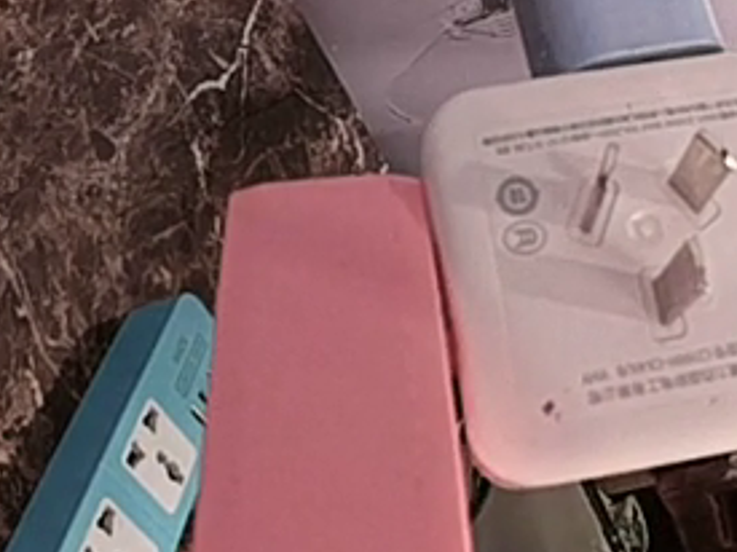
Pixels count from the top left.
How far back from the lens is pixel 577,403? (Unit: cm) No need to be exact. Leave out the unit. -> 12
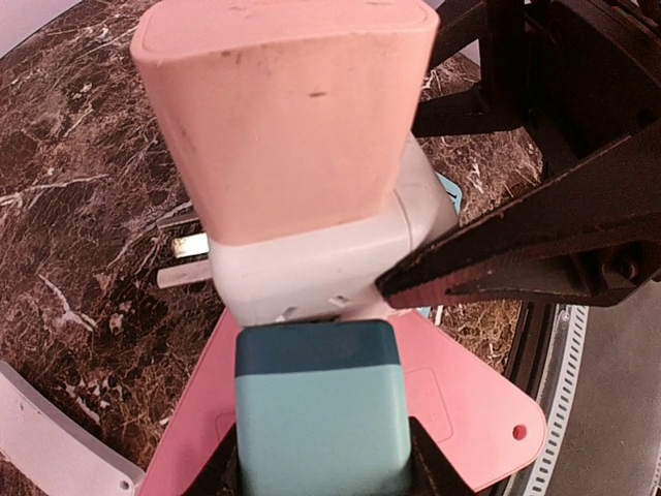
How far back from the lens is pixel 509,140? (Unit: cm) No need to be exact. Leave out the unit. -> 45
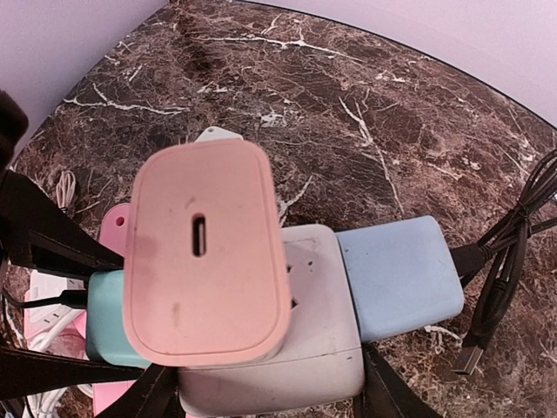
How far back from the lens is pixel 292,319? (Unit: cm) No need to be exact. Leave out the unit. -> 8
